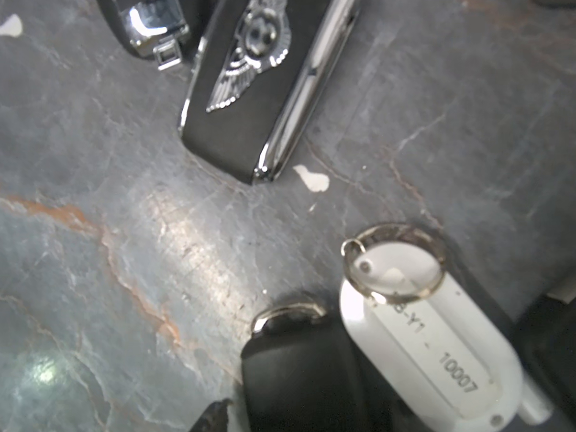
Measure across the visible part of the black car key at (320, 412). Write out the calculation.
True size ≈ 3.2 cm
Edges: (250, 428), (365, 403)
Size in the image = √((365 − 250)² + (428 − 403)²) = 118 px
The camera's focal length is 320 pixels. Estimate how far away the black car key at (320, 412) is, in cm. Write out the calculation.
Depth = focal length × true size ÷ size in the image = 320 × 3.2 ÷ 118 = 8.7 cm
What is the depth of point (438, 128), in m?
0.09
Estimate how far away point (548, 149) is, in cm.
8.8
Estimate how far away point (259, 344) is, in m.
0.09
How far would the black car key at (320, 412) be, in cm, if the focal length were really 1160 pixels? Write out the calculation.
Depth = focal length × true size ÷ size in the image = 1160 × 3.2 ÷ 118 = 31.5 cm
